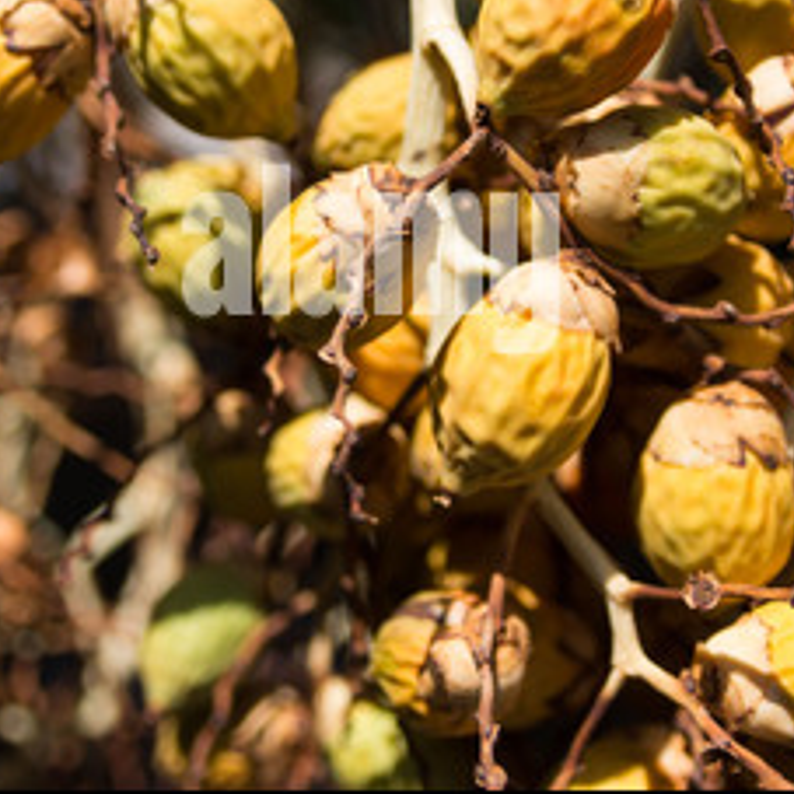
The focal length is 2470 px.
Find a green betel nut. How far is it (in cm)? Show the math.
Position in the image: (652, 187)
Opposite edges: (557, 166), (746, 204)
Size in the image = sqrt((746 - 557)^2 + (204 - 166)^2) = 193 px
Actual size: about 3.8 cm
Distance = focal length * actual size / size in the image = 2470 * 3.8 / 193 = 48.6 cm
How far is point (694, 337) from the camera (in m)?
0.52
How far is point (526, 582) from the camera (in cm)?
53.6
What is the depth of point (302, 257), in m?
0.50
